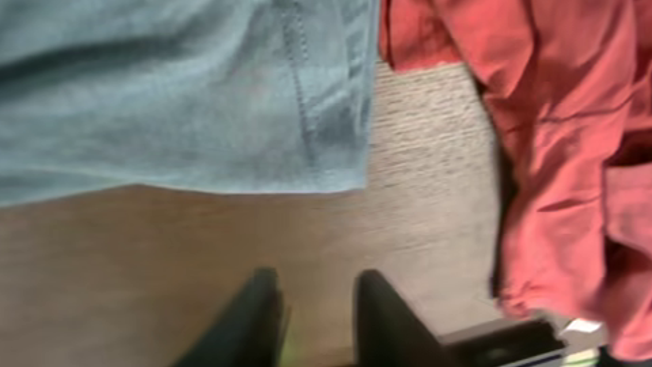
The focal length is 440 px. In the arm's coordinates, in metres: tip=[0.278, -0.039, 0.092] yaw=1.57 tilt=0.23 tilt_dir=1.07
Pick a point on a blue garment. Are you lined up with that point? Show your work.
Blue garment: pixel (131, 23)
Spot straight below the gripper: (266, 88)
Offset right in the picture: about -0.047 m
Offset up in the picture: about 0.030 m
Picture right, in the arm's axes = (cos(yaw), sin(yaw)) = (cos(1.57), sin(1.57)) = (0.001, 1.000)
Picture up, in the arm's axes = (-sin(yaw), cos(yaw)) = (-1.000, 0.001)
Move = offset right * picture right + offset up * picture up = -0.047 * (0.001, 1.000) + 0.030 * (-1.000, 0.001) = (-0.030, -0.047) m
Target = tip + move = (0.278, -0.039) + (-0.030, -0.047) = (0.248, -0.086) m
Length of the move = sqrt((-0.030)^2 + (-0.047)^2) = 0.056 m
Lined up (within 0.02 m)? 0.056 >= 0.02, so no
